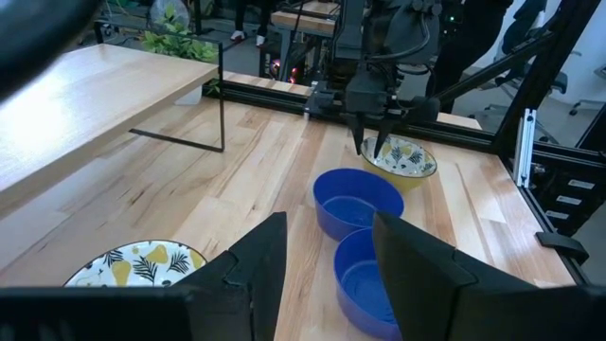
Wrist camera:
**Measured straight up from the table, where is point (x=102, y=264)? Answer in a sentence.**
Point (x=102, y=264) is 5.3 centimetres above the table.

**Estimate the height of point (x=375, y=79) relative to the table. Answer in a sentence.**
Point (x=375, y=79) is 17.2 centimetres above the table.

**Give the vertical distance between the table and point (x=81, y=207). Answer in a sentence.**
Point (x=81, y=207) is 0.0 centimetres above the table.

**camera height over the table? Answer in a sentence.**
The camera is 29.6 centimetres above the table.

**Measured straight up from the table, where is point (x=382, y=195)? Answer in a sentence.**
Measured up from the table, point (x=382, y=195) is at 3.0 centimetres.

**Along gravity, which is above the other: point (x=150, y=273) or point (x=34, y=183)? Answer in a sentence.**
The one that's higher is point (x=34, y=183).

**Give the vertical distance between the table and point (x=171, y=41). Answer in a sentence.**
Measured up from the table, point (x=171, y=41) is at 14.9 centimetres.

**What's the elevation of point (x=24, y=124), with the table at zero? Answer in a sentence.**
Relative to the table, the height of point (x=24, y=124) is 14.8 centimetres.

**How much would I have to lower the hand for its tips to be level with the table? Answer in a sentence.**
To bring its tips level with the table, the hand must descend 21.9 centimetres.

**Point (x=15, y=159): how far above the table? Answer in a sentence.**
Relative to the table, the height of point (x=15, y=159) is 14.8 centimetres.

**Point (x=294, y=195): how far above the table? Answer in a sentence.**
Relative to the table, the height of point (x=294, y=195) is 0.0 centimetres.

